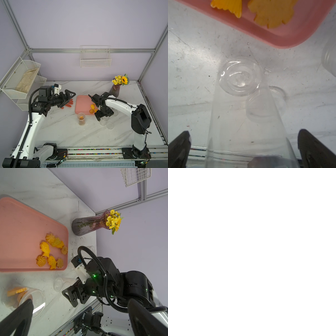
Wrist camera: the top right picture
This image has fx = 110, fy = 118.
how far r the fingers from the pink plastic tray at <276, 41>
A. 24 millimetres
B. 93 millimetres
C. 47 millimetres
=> B.
